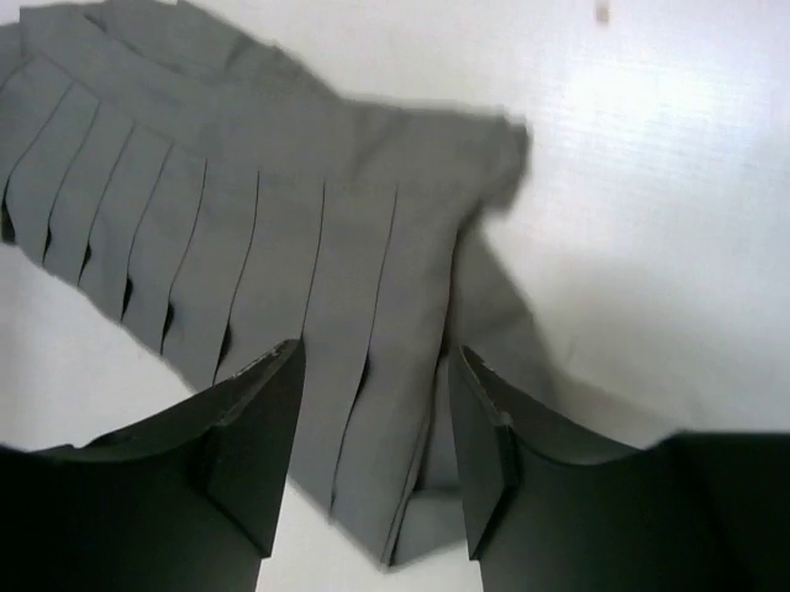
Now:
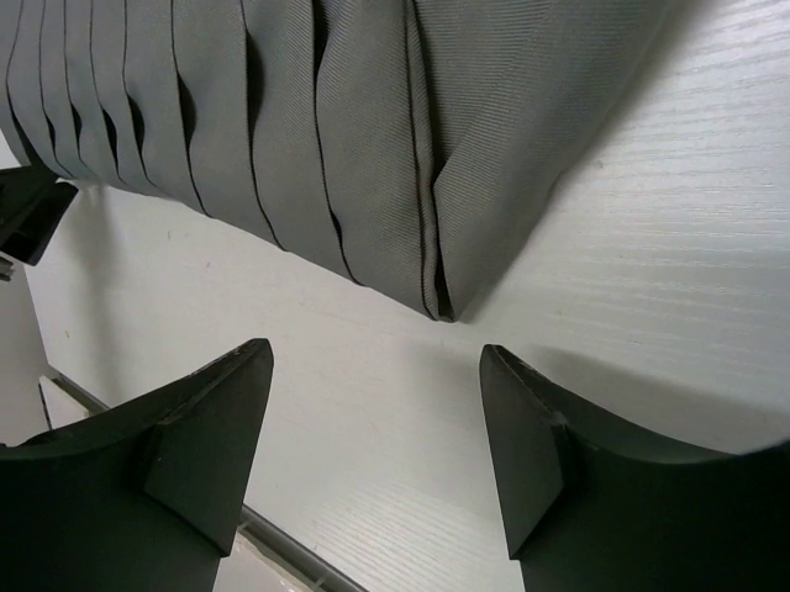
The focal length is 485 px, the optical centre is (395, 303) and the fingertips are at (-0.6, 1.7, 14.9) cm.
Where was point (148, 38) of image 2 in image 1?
[211, 288]
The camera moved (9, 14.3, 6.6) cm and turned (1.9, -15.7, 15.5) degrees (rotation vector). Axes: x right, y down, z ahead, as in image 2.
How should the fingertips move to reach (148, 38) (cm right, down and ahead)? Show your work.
In image 1: (211, 288)
Lens distortion: small
Without the rotation = (211, 288) rotated by (-1.9, 15.7, -15.5) degrees = (355, 334)
Parallax in y = 334 - 38 = 296 px
Pixels from centre = 334 - 303 = 31 px
Depth = (focal length * move down - pixels from centre * move ahead) / parallax = (485 * 14.3 - 31 * 6.6) / 296 = (6935.5 - 204.6) / 296 = 6730.9 / 296 = 22.7 cm
Right of the camera ≈ -11.7 cm
Down from the camera ≈ -12.5 cm
Offset = (right, down, depth) - fingertips = (-11.7, -12.5, 22.7) - (-0.6, 1.7, 14.9) = (-11.1, -14.2, 7.8) cm
Would the fingertips close on that exact spot? no
